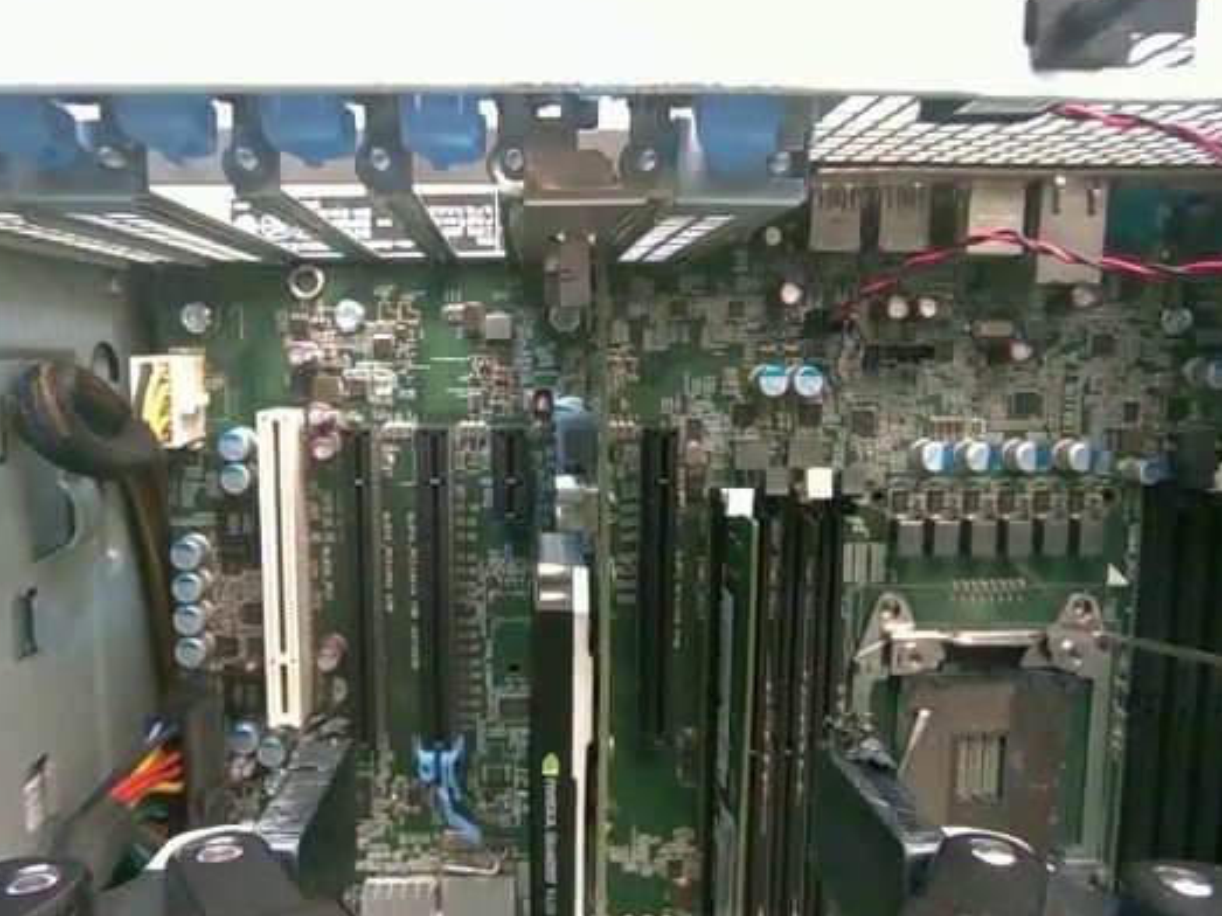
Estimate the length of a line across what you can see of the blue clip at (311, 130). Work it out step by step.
Actual span ≈ 1.2 cm
Opposite edges: (265, 130), (353, 130)
Span in the image = 353 − 265 = 88 px
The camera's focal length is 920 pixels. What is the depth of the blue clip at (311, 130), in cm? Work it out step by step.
Distance from the camera = focal length × actual span / span in the image = 920 × 1.2 / 88 = 12.5 cm
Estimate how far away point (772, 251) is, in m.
0.248
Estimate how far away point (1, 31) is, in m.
0.099
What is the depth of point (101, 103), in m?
0.136
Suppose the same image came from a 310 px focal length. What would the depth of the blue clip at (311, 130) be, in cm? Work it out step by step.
Distance from the camera = focal length × actual span / span in the image = 310 × 1.2 / 88 = 4.2 cm
